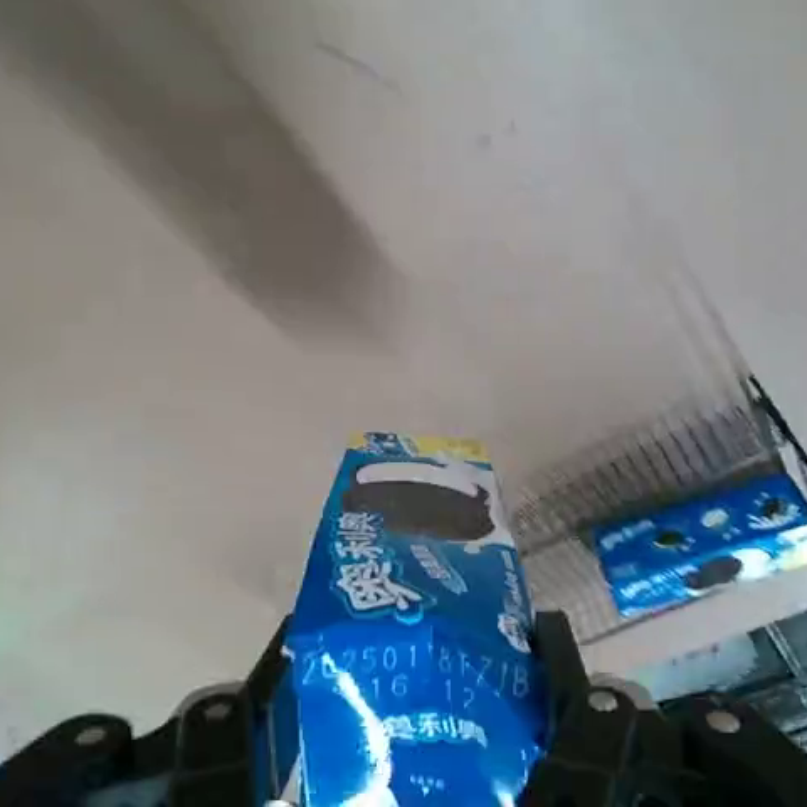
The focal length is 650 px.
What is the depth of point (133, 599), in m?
0.569
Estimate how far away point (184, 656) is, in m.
0.645
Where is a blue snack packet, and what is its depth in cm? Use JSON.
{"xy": [417, 680], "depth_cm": 12.2}
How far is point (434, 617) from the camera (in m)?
0.127
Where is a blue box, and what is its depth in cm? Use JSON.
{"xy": [754, 530], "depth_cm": 51.8}
